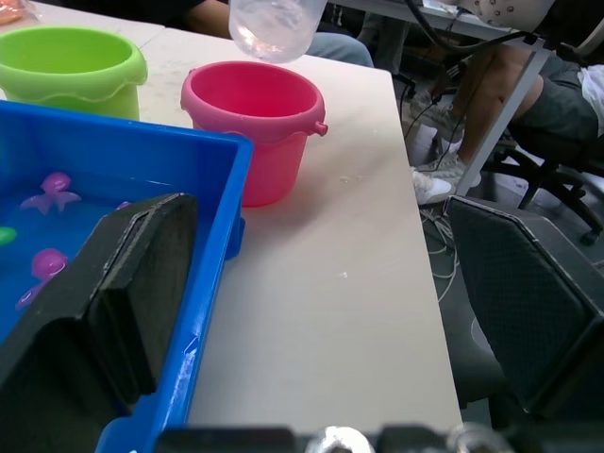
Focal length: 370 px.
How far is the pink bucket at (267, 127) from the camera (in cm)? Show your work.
True size ≈ 12.2 cm
Edge pixels: (226, 62), (296, 172)
Size in the image = sqrt((296 - 226)^2 + (172 - 62)^2) = 130 px
Distance from the camera = focal length * true size / size in the image = 370 * 12.2 / 130 = 34.7 cm
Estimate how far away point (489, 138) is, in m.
1.34
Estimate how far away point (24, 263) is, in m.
0.23
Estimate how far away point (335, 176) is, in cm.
39.5
